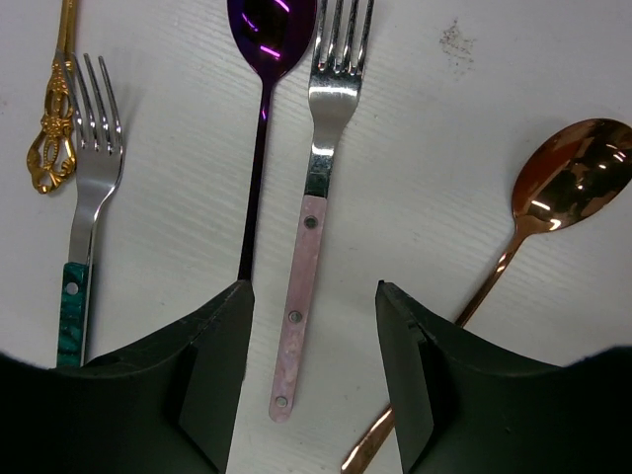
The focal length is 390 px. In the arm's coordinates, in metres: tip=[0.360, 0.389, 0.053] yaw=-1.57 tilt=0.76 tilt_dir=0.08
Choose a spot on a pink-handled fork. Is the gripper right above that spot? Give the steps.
Pink-handled fork: pixel (307, 248)
Where the gripper would land: (319, 271)
Gap right in the image ≈ -0.006 m
Gap up in the image ≈ 0.011 m
Image right, in the arm's axes = (cos(yaw), sin(yaw)) = (cos(-1.57), sin(-1.57)) = (0.001, -1.000)
Image up, in the arm's axes = (-sin(yaw), cos(yaw)) = (1.000, 0.001)
Move = gap right × image right + gap up × image up = -0.006 × (0.001, -1.000) + 0.011 × (1.000, 0.001) = (0.011, 0.006) m
Target = tip + move = (0.360, 0.389) + (0.011, 0.006) = (0.371, 0.395) m
Distance to move = √(0.011² + 0.006²) = 0.013 m
Lined up (within 0.02 m)? 0.013 < 0.02, so yes
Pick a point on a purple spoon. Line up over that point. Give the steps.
Purple spoon: pixel (269, 30)
Where the gripper would land: (319, 271)
Gap right in the image ≈ -0.020 m
Gap up in the image ≈ 0.105 m
Image right, in the arm's axes = (cos(yaw), sin(yaw)) = (cos(-1.57), sin(-1.57)) = (0.001, -1.000)
Image up, in the arm's axes = (-sin(yaw), cos(yaw)) = (1.000, 0.001)
Move = gap right × image right + gap up × image up = -0.020 × (0.001, -1.000) + 0.105 × (1.000, 0.001) = (0.105, 0.020) m
Target = tip + move = (0.360, 0.389) + (0.105, 0.020) = (0.465, 0.409) m
Distance to move = √(0.105² + 0.020²) = 0.107 m
Lined up before the move (within 0.02 m)? 0.107 ≥ 0.02, so no
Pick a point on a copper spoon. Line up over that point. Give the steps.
Copper spoon: pixel (573, 189)
Where the gripper would land: (319, 271)
Gap right in the image ≈ 0.104 m
Gap up in the image ≈ 0.038 m
Image right, in the arm's axes = (cos(yaw), sin(yaw)) = (cos(-1.57), sin(-1.57)) = (0.001, -1.000)
Image up, in the arm's axes = (-sin(yaw), cos(yaw)) = (1.000, 0.001)
Move = gap right × image right + gap up × image up = 0.104 × (0.001, -1.000) + 0.038 × (1.000, 0.001) = (0.038, -0.104) m
Target = tip + move = (0.360, 0.389) + (0.038, -0.104) = (0.398, 0.285) m
Distance to move = √(0.038² + (-0.104)²) = 0.111 m
Lined up before the move (within 0.02 m)? 0.111 ≥ 0.02, so no
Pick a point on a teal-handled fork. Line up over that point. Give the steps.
Teal-handled fork: pixel (84, 197)
Where the gripper would land: (319, 271)
Gap right in the image ≈ -0.118 m
Gap up in the image ≈ 0.035 m
Image right, in the arm's axes = (cos(yaw), sin(yaw)) = (cos(-1.57), sin(-1.57)) = (0.001, -1.000)
Image up, in the arm's axes = (-sin(yaw), cos(yaw)) = (1.000, 0.001)
Move = gap right × image right + gap up × image up = -0.118 × (0.001, -1.000) + 0.035 × (1.000, 0.001) = (0.035, 0.118) m
Target = tip + move = (0.360, 0.389) + (0.035, 0.118) = (0.395, 0.507) m
Distance to move = √(0.035² + 0.118²) = 0.123 m
Lined up before the move (within 0.02 m)? 0.123 ≥ 0.02, so no
